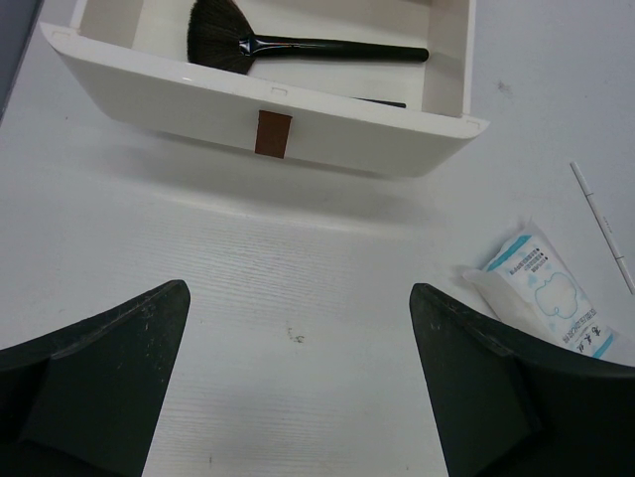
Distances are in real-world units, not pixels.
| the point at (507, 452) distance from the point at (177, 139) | 35.3 cm. |
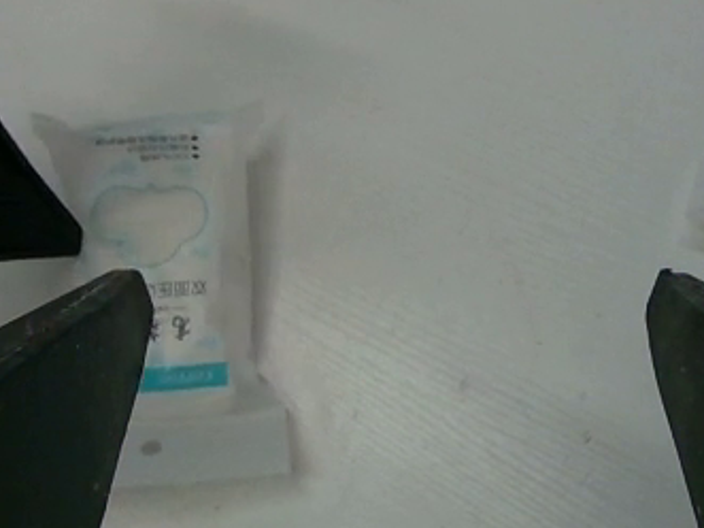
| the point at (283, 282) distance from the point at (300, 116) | 8.9 cm. |
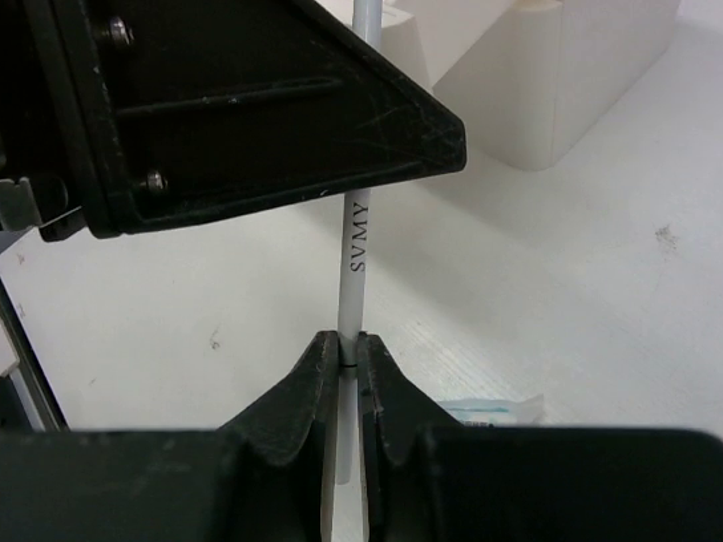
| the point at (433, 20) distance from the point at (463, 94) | 17.9 cm. |
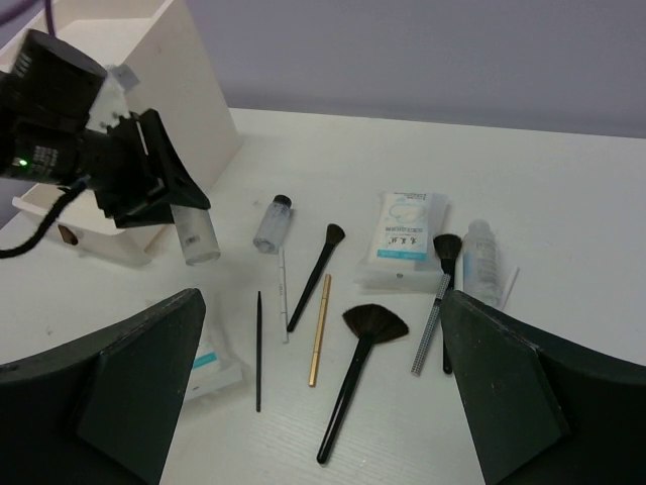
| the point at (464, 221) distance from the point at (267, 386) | 34.3 cm. |
